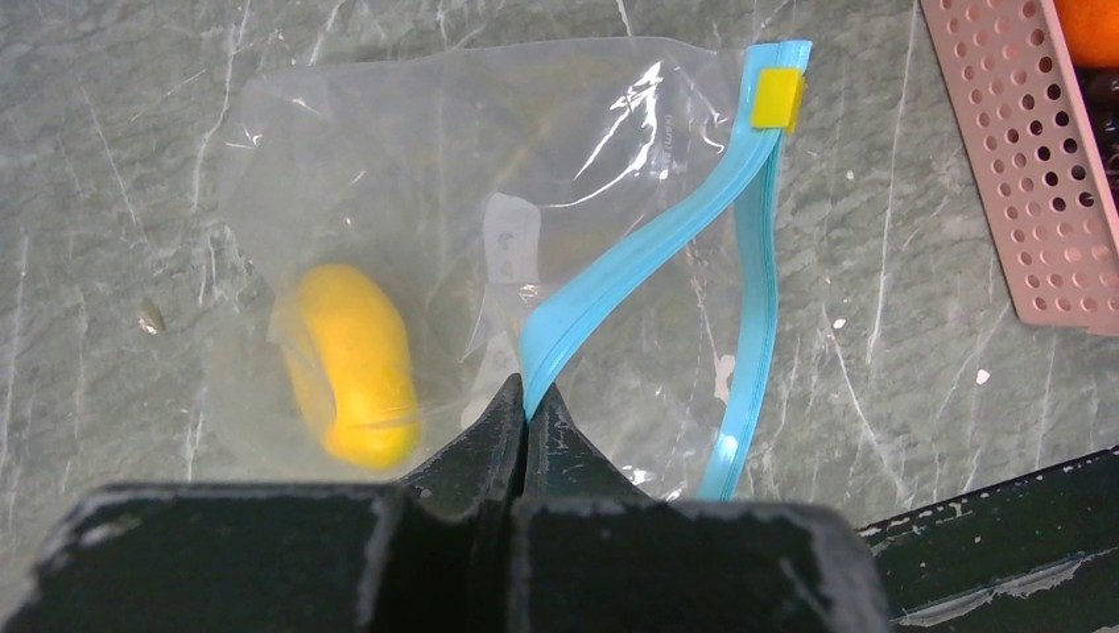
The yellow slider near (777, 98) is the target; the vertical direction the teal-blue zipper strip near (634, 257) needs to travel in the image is up.
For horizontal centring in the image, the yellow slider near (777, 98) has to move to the left.
